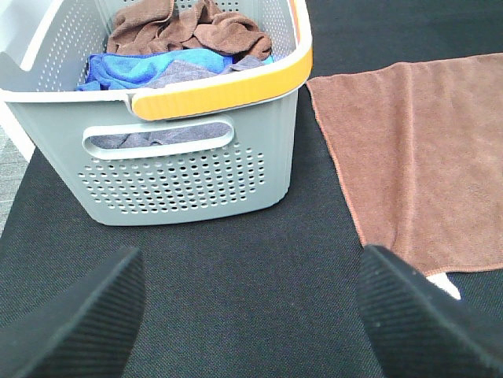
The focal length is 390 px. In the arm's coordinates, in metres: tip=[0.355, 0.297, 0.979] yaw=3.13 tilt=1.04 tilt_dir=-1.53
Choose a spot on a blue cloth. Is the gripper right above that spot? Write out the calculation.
Blue cloth: at (112, 71)
Going straight down, the gripper lands: below the picture
Gap right in the picture ≈ -0.183 m
Gap up in the picture ≈ 0.349 m
Picture right, in the arm's axes = (cos(yaw), sin(yaw)) = (cos(3.13), sin(3.13)) = (-1.000, 0.012)
Picture up, in the arm's axes = (-sin(yaw), cos(yaw)) = (-0.012, -1.000)
Move = gap right × picture right + gap up × picture up = -0.183 × (-1.000, 0.012) + 0.349 × (-0.012, -1.000) = (0.179, -0.351) m
New position = tip + move = (0.355, 0.297) + (0.179, -0.351) = (0.534, -0.054) m
Length of the move = √(0.179² + (-0.351)²) = 0.394 m
Lined up (within 0.02 m)? 0.394 ≥ 0.02, so no
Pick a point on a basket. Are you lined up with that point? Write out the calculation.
Basket: at (233, 172)
Going straight down, the gripper lands: below the picture
Gap right in the picture ≈ -0.027 m
Gap up in the picture ≈ 0.178 m
Picture right, in the arm's axes = (cos(yaw), sin(yaw)) = (cos(3.13), sin(3.13)) = (-1.000, 0.012)
Picture up, in the arm's axes = (-sin(yaw), cos(yaw)) = (-0.012, -1.000)
Move = gap right × picture right + gap up × picture up = -0.027 × (-1.000, 0.012) + 0.178 × (-0.012, -1.000) = (0.025, -0.178) m
New position = tip + move = (0.355, 0.297) + (0.025, -0.178) = (0.380, 0.119) m
Length of the move = √(0.025² + (-0.178)²) = 0.180 m
Lined up (within 0.02 m)? 0.180 ≥ 0.02, so no
